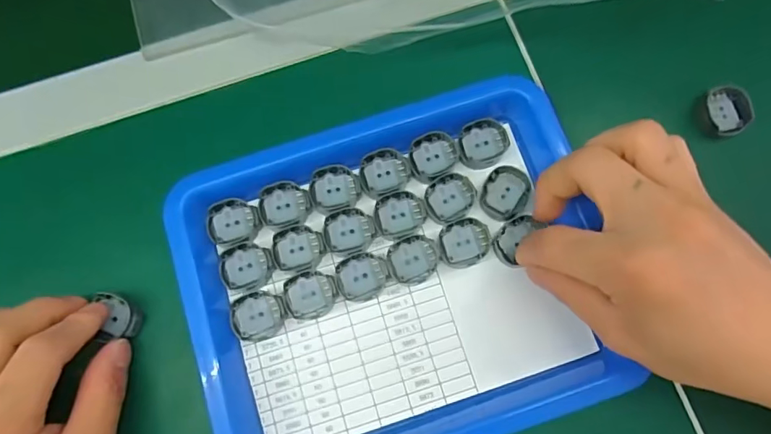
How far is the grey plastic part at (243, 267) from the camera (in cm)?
27.2
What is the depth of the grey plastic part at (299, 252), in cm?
27.5
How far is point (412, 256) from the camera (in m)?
0.271
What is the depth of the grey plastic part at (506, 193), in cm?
27.8
